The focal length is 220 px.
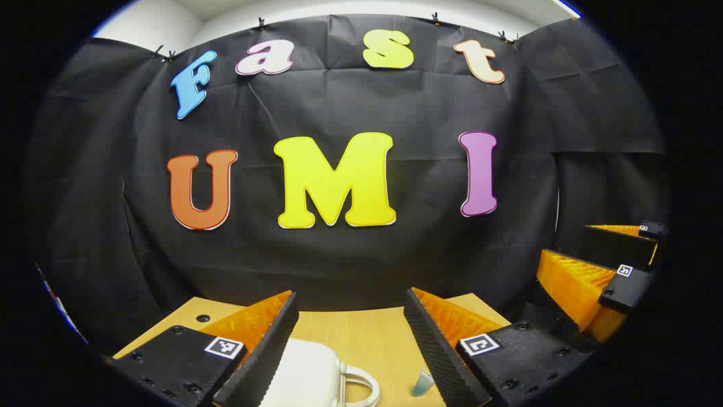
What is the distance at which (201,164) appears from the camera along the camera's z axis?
0.55 m

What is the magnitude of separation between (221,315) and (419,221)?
726 mm

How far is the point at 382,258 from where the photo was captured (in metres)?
0.60

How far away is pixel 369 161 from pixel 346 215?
0.18 m

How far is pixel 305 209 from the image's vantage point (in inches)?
22.72

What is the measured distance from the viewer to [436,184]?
0.59m

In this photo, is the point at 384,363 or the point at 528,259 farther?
the point at 528,259

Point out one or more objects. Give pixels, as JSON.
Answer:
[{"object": "white suitcase", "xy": [312, 385]}]

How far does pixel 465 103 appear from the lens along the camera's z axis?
1.925ft

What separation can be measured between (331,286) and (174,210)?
2.032 feet

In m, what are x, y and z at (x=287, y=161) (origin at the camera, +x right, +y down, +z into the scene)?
(-0.206, -0.134, 0.567)

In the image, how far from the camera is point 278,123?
56.3cm

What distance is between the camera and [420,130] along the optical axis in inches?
22.97

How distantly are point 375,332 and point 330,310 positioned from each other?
0.567 ft

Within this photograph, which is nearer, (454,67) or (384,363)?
(384,363)

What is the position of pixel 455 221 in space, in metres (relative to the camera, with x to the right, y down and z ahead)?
(0.286, 0.061, 0.608)

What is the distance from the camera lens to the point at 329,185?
576mm
